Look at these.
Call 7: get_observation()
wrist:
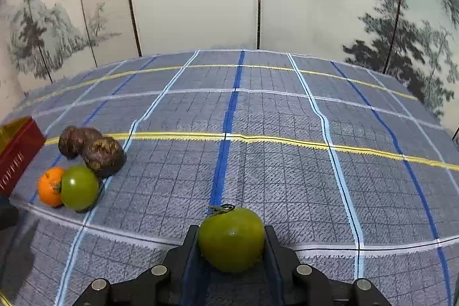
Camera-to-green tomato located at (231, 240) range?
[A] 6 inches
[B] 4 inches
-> B
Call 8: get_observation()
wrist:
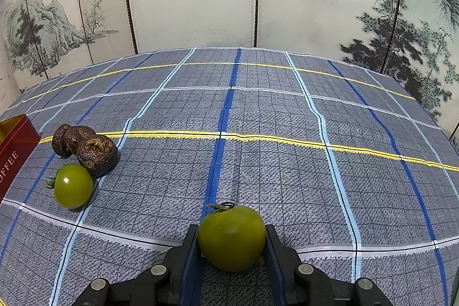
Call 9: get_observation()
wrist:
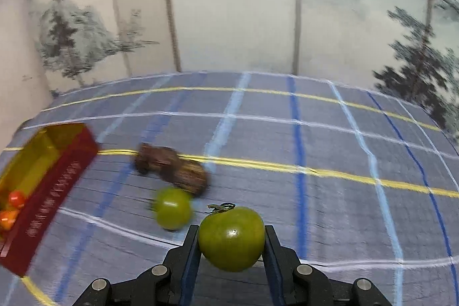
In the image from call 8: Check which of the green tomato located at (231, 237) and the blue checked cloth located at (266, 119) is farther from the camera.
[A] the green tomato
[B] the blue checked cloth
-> B
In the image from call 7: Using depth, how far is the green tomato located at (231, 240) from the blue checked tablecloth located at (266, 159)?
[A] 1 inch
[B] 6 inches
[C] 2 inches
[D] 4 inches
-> D
